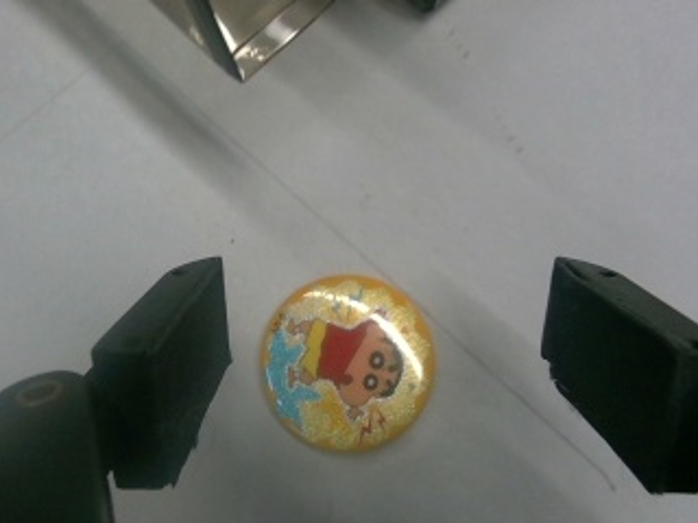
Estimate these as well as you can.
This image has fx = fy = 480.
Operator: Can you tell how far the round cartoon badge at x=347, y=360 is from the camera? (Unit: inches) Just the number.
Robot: 4.7
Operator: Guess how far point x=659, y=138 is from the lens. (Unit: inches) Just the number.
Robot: 5.6
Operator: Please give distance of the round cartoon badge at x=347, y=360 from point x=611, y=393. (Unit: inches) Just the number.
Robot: 2.4
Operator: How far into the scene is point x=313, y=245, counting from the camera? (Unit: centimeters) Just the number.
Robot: 13.2
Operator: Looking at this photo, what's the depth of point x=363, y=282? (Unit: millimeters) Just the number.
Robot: 127
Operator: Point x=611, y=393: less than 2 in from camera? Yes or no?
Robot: No
